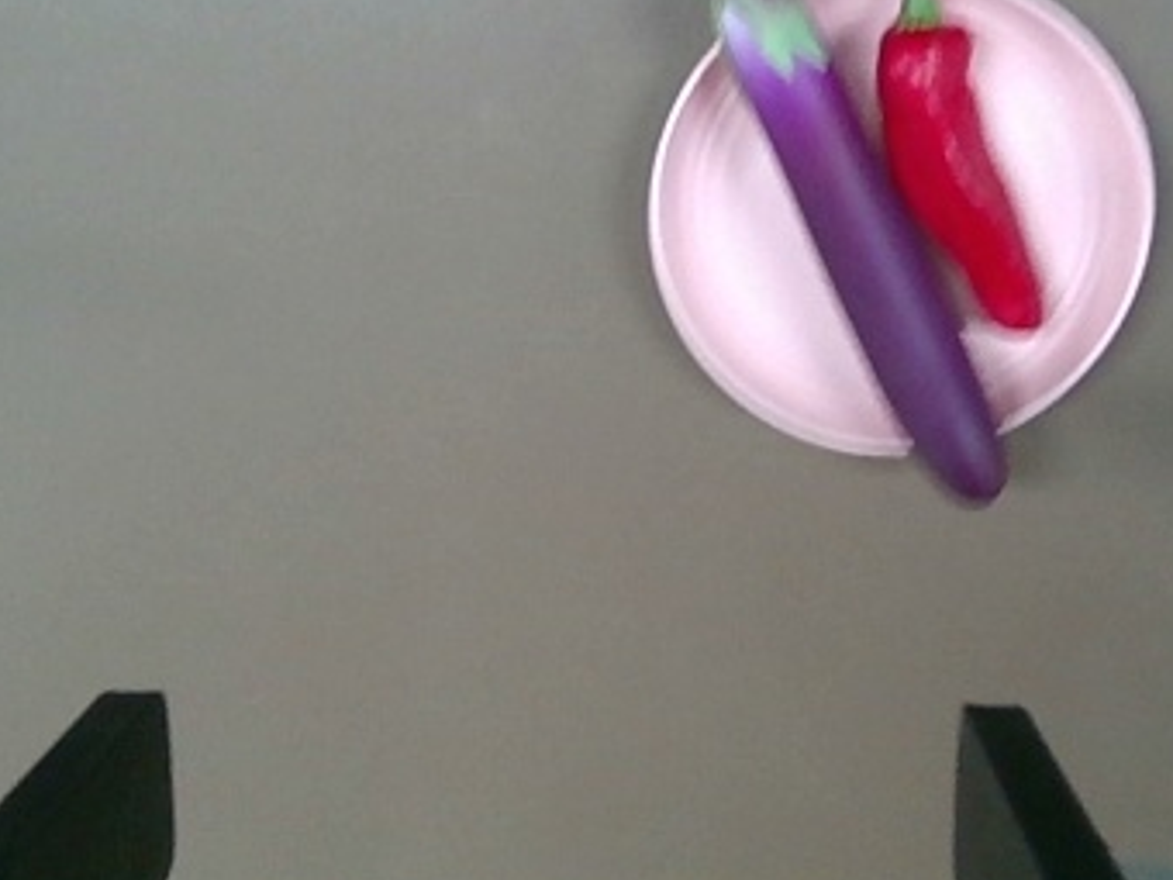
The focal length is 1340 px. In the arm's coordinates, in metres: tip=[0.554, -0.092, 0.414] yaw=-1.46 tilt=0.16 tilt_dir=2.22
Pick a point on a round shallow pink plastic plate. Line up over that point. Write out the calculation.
Round shallow pink plastic plate: at (743, 277)
Going straight down, the gripper lands at: (756, 259)
Error right in the image: about -0.006 m
Error up in the image: about -0.007 m
Image right, in the arm's axes = (cos(yaw), sin(yaw)) = (cos(-1.46), sin(-1.46)) = (0.111, -0.994)
Image up, in the arm's axes = (-sin(yaw), cos(yaw)) = (0.994, 0.111)
Move = error right * image right + error up * image up = -0.006 * (0.111, -0.994) + (-0.007) * (0.994, 0.111) = (-0.008, 0.005) m
Target = tip + move = (0.554, -0.092) + (-0.008, 0.005) = (0.546, -0.087) m
Distance to move = sqrt((-0.008)^2 + 0.005^2) = 0.009 m
Lined up to begin with (within 0.02 m)? 0.009 < 0.02, so yes
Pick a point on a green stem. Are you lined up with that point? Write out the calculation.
Green stem: at (919, 12)
Going straight down, the gripper lands at: (756, 259)
Error right in the image: about 0.065 m
Error up in the image: about 0.100 m
Image right, in the arm's axes = (cos(yaw), sin(yaw)) = (cos(-1.46), sin(-1.46)) = (0.111, -0.994)
Image up, in the arm's axes = (-sin(yaw), cos(yaw)) = (0.994, 0.111)
Move = error right * image right + error up * image up = 0.065 * (0.111, -0.994) + 0.100 * (0.994, 0.111) = (0.107, -0.054) m
Target = tip + move = (0.554, -0.092) + (0.107, -0.054) = (0.661, -0.146) m
Distance to move = sqrt(0.107^2 + (-0.054)^2) = 0.120 m
Lined up (within 0.02 m)? 0.120 >= 0.02, so no
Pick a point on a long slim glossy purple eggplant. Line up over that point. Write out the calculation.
Long slim glossy purple eggplant: at (871, 253)
Going straight down, the gripper lands at: (756, 259)
Error right in the image: about 0.046 m
Error up in the image: about 0.010 m
Image right, in the arm's axes = (cos(yaw), sin(yaw)) = (cos(-1.46), sin(-1.46)) = (0.111, -0.994)
Image up, in the arm's axes = (-sin(yaw), cos(yaw)) = (0.994, 0.111)
Move = error right * image right + error up * image up = 0.046 * (0.111, -0.994) + 0.010 * (0.994, 0.111) = (0.015, -0.045) m
Target = tip + move = (0.554, -0.092) + (0.015, -0.045) = (0.569, -0.137) m
Distance to move = sqrt(0.015^2 + (-0.045)^2) = 0.047 m
Lined up to begin with (within 0.02 m)? 0.047 >= 0.02, so no
